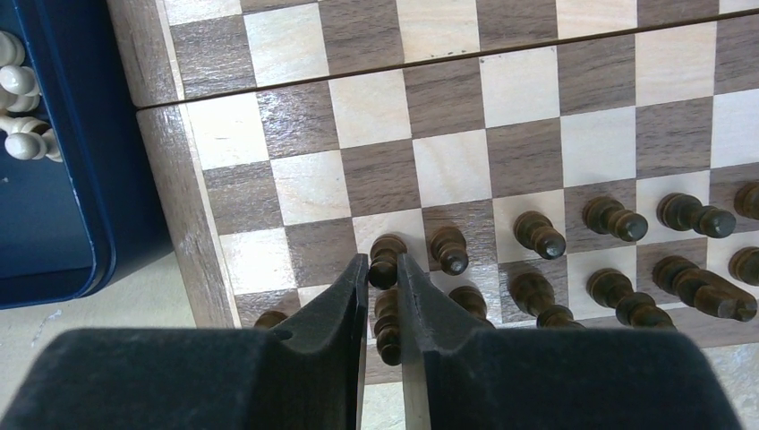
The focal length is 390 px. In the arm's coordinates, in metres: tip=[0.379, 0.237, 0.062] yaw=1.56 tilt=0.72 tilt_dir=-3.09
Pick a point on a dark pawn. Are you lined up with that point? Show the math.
Dark pawn: at (536, 233)
Spot straight below the gripper: (384, 251)
Gap right in the picture: about 0.059 m
Gap up in the picture: about 0.010 m
Picture right, in the arm's axes = (cos(yaw), sin(yaw)) = (cos(1.56), sin(1.56)) = (0.011, 1.000)
Picture up, in the arm's axes = (-sin(yaw), cos(yaw)) = (-1.000, 0.011)
Move = gap right * picture right + gap up * picture up = 0.059 * (0.011, 1.000) + 0.010 * (-1.000, 0.011) = (-0.009, 0.059) m
New position = tip + move = (0.379, 0.237) + (-0.009, 0.059) = (0.370, 0.296) m
Length of the move = sqrt((-0.009)^2 + 0.059^2) = 0.060 m
Lined up (within 0.02 m)? 0.060 >= 0.02, so no
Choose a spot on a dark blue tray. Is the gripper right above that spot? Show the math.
Dark blue tray: at (101, 210)
Spot straight below the gripper: (384, 251)
Gap right in the picture: about -0.106 m
Gap up in the picture: about 0.020 m
Picture right, in the arm's axes = (cos(yaw), sin(yaw)) = (cos(1.56), sin(1.56)) = (0.011, 1.000)
Picture up, in the arm's axes = (-sin(yaw), cos(yaw)) = (-1.000, 0.011)
Move = gap right * picture right + gap up * picture up = -0.106 * (0.011, 1.000) + 0.020 * (-1.000, 0.011) = (-0.021, -0.106) m
New position = tip + move = (0.379, 0.237) + (-0.021, -0.106) = (0.358, 0.131) m
Length of the move = sqrt((-0.021)^2 + (-0.106)^2) = 0.108 m
Lined up (within 0.02 m)? 0.108 >= 0.02, so no
